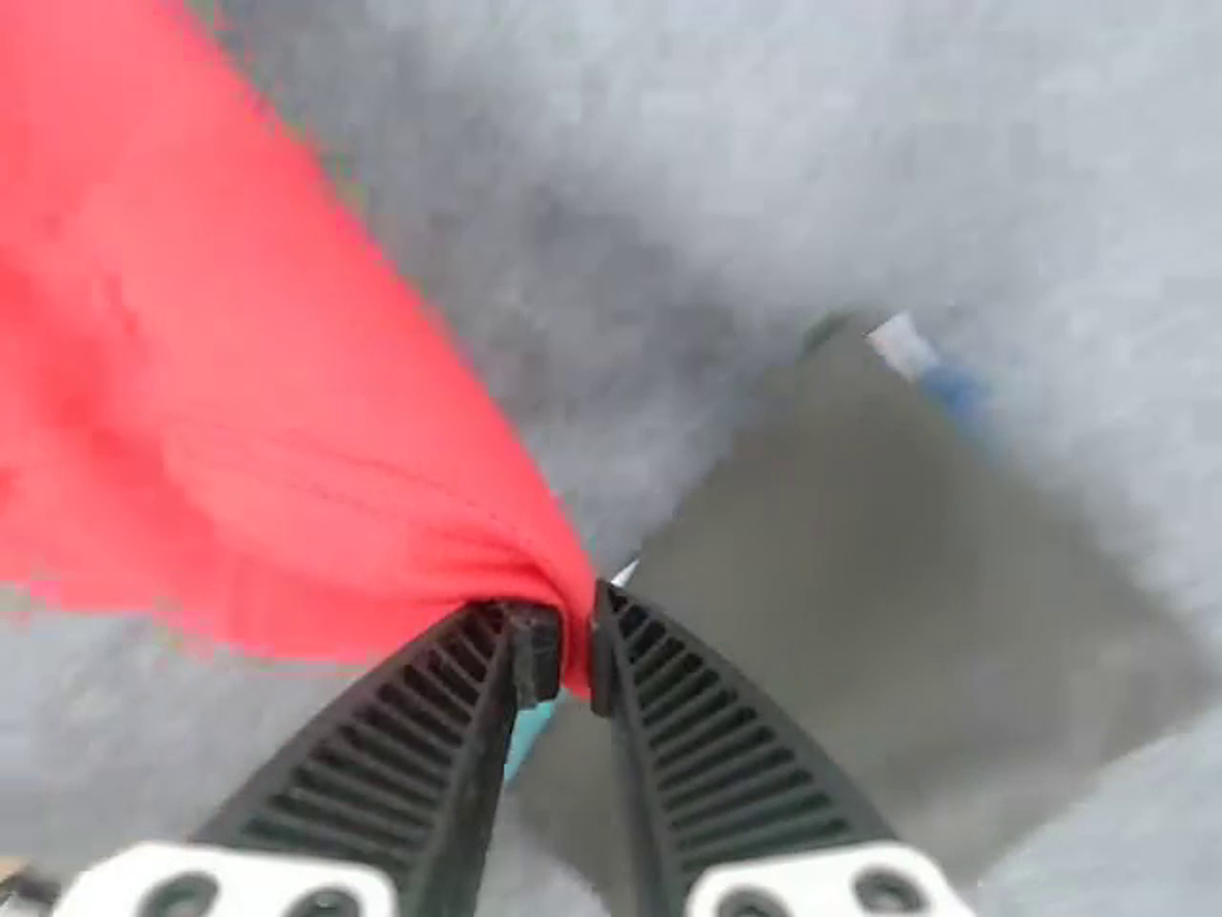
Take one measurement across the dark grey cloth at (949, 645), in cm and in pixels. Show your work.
Actual size: about 14.3 cm
Opposite edges: (735, 449), (1091, 775)
Size in the image = sqrt((1091 - 735)^2 + (775 - 449)^2) = 483 px
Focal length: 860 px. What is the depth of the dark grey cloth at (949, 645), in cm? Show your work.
Depth = focal length * actual size / size in the image = 860 * 14.3 / 483 = 25.5 cm
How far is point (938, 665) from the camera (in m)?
0.248
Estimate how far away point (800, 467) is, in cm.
24.1
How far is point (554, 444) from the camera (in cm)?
28.6
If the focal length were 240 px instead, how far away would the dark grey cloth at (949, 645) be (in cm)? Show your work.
Depth = focal length * actual size / size in the image = 240 * 14.3 / 483 = 7.1 cm
